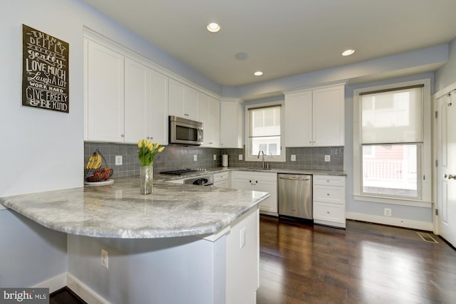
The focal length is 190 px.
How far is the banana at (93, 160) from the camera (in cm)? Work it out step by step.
Edges: (94, 152), (94, 169)
True span ≈ 18.2 cm
Apparent span = 169 - 152 = 17 px
Distance from the camera = focal length * true span / apparent span = 190 * 18.2 / 17 = 203.4 cm
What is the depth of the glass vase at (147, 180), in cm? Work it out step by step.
Edges: (146, 165), (146, 194)
True span ≈ 20.6 cm
Apparent span = 194 - 165 = 29 px
Distance from the camera = focal length * true span / apparent span = 190 * 20.6 / 29 = 135.0 cm
